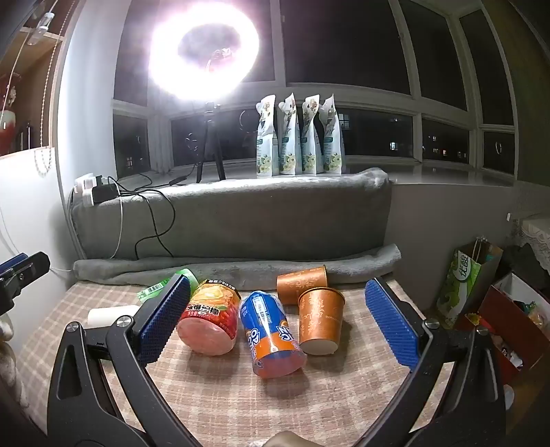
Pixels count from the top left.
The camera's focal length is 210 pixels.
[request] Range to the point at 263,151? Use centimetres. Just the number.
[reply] 54.7
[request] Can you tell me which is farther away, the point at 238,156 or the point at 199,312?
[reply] point at 238,156
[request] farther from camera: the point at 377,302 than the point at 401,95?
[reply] no
